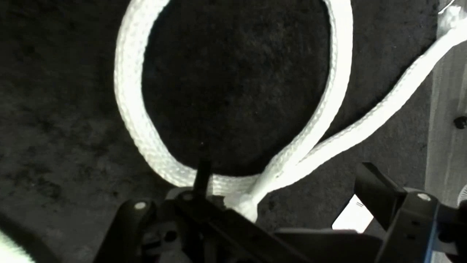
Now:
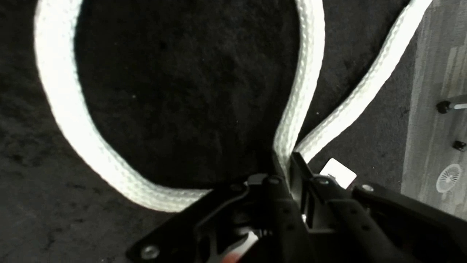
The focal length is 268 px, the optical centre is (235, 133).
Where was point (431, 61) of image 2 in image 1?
[446, 77]
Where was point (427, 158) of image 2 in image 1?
[447, 174]
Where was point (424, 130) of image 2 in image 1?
[442, 146]
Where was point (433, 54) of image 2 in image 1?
[448, 71]
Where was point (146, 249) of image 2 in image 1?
on the gripper
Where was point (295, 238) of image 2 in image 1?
on the gripper
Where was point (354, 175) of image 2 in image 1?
hidden
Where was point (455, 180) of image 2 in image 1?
out of view
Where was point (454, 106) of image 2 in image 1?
out of view
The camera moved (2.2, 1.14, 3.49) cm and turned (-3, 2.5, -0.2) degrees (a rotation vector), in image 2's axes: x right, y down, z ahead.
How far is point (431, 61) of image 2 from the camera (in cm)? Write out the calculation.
In image 1: (446, 77)
Lens distortion: small
Without the rotation = (446, 77) rotated by (3, -2.5, 0.2) degrees = (430, 65)
Parallax in y = 65 - 61 = 4 px, too small to triangulate
Estimated depth ≈ 123.5 cm
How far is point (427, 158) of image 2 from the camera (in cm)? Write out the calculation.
In image 1: (447, 174)
Lens distortion: small
Without the rotation = (447, 174) rotated by (3, -2.5, 0.2) degrees = (427, 159)
Parallax in y = 159 - 158 = 1 px, too small to triangulate
Estimated depth ≈ 148.5 cm
